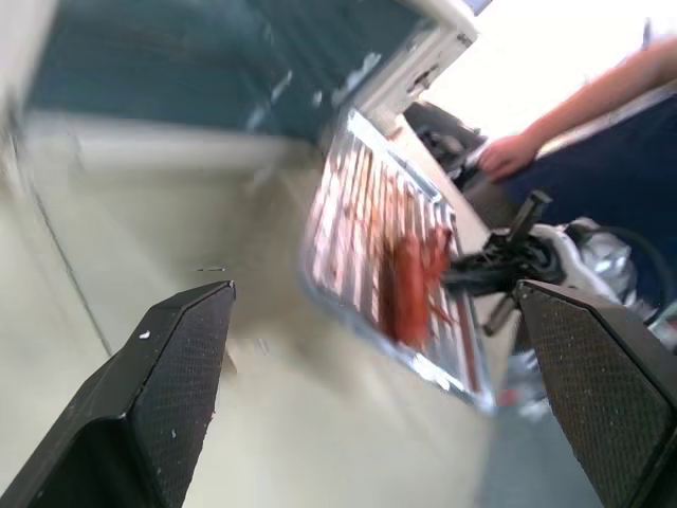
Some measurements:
distance camera the spot at pixel x=655, y=369
A. 6cm B. 12cm
A
Compare the depth of the spot at pixel x=511, y=185 and the spot at pixel x=260, y=355. Which is farther?
A. the spot at pixel x=511, y=185 B. the spot at pixel x=260, y=355
A
Which one is more distant from the lens: the spot at pixel x=623, y=268 or the spot at pixel x=124, y=246?
A. the spot at pixel x=623, y=268 B. the spot at pixel x=124, y=246
A
In this picture, how far from the camera is the spot at pixel x=435, y=425?
A. 74cm B. 8cm C. 36cm D. 17cm
C
depth of the spot at pixel x=418, y=453
A. 32cm B. 9cm C. 17cm
A
What's the 3D distance the spot at pixel x=511, y=185 to the spot at pixel x=655, y=369?
A. 27cm B. 48cm C. 88cm
C
